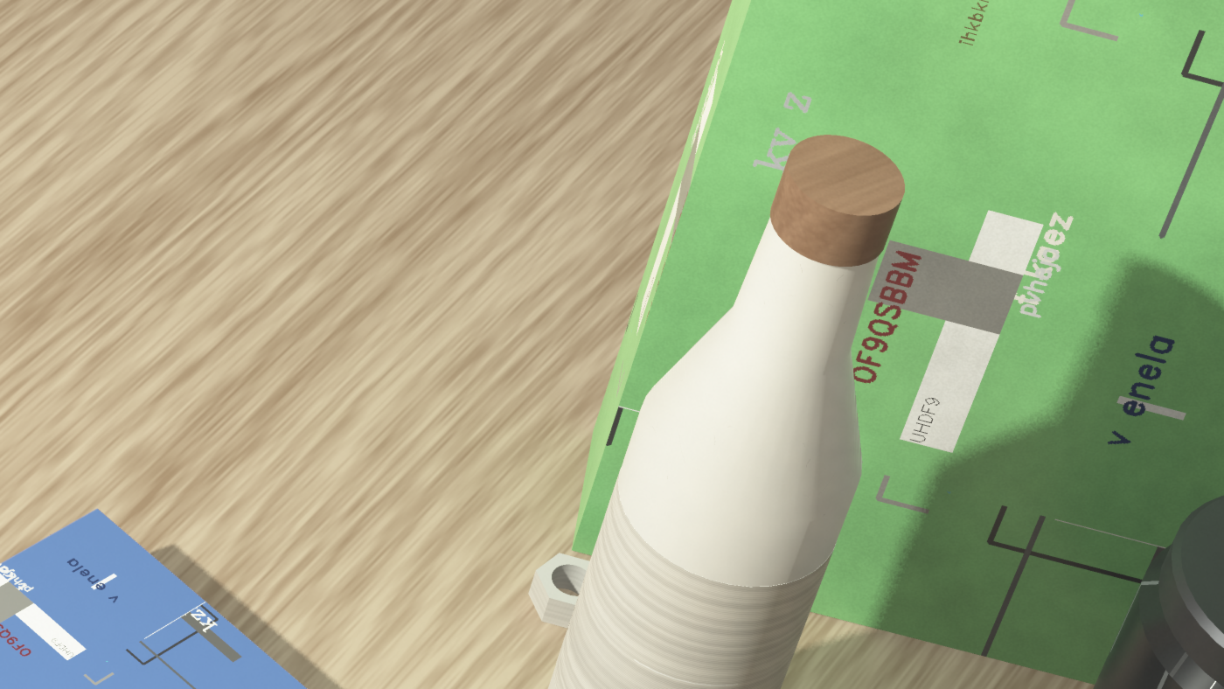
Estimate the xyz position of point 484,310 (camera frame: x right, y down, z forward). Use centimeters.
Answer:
(-4.0, -1.0, 136.8)

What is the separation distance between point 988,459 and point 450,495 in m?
0.163

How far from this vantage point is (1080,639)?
4.256 feet

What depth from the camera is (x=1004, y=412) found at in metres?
1.243

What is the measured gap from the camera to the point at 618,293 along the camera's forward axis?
1.389 metres

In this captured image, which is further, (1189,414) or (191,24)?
(191,24)

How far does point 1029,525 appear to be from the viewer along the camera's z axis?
1270 mm

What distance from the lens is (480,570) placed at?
1.284 meters

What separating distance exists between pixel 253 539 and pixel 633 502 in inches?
6.69

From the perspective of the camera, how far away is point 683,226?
121.3 cm

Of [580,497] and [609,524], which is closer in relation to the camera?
[609,524]

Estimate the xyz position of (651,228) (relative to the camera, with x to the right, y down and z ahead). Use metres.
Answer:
(0.013, -0.037, 1.417)

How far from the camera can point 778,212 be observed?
1.085 metres

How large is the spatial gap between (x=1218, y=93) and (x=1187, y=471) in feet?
0.441

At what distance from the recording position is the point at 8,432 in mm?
1280

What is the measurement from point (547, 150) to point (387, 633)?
0.764 ft
